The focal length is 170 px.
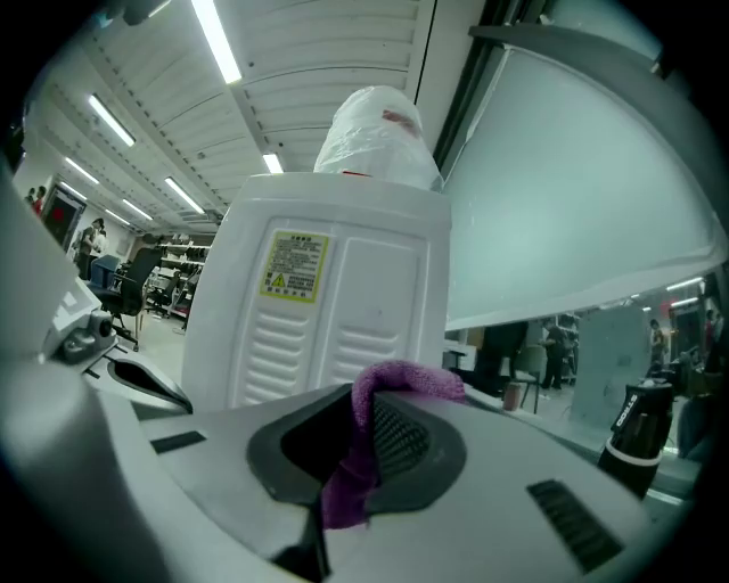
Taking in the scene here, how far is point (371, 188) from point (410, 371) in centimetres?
18.7

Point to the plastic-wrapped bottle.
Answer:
[370,132]

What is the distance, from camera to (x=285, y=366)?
0.452 feet

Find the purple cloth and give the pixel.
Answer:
(345,484)

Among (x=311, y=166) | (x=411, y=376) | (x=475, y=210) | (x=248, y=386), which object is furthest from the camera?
(x=311, y=166)

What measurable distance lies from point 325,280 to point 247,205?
0.14m

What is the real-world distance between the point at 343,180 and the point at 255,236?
0.386ft

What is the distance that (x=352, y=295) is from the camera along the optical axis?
0.496 ft

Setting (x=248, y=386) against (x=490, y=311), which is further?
(x=490, y=311)

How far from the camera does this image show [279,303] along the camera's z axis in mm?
148

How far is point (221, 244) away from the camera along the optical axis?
0.521ft

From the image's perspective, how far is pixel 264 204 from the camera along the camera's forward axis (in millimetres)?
170

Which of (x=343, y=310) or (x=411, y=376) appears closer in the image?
(x=411, y=376)

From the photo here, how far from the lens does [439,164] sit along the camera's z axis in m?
1.52

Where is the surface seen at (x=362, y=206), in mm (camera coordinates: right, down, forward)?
(-2, -97, 170)

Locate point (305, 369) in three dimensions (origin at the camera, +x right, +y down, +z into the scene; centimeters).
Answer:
(-5.1, 6.1, 13.8)

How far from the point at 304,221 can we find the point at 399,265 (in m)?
0.11

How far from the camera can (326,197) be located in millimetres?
172

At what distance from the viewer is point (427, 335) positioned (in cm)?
14.6
